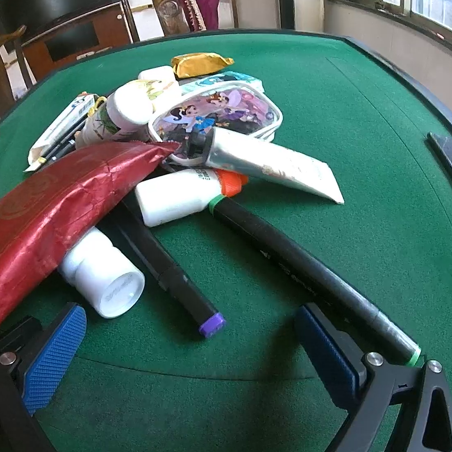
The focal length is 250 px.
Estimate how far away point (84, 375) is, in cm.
11.7
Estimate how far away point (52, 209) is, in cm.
11.0
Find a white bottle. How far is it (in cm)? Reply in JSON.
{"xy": [169, 197], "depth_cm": 14.6}
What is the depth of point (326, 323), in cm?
9.1
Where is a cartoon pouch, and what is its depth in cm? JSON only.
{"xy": [237, 106], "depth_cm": 17.4}
